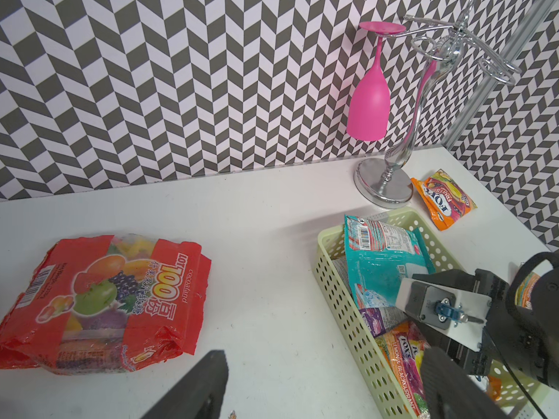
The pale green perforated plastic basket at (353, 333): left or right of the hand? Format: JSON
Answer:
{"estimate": "right"}
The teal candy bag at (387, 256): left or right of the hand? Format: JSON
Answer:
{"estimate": "right"}
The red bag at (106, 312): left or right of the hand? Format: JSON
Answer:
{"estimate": "left"}
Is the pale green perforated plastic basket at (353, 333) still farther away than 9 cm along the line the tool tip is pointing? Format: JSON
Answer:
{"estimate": true}
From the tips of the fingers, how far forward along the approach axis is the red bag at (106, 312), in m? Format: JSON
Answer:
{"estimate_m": 0.128}
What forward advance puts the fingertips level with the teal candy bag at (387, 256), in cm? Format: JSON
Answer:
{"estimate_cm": 24.5}
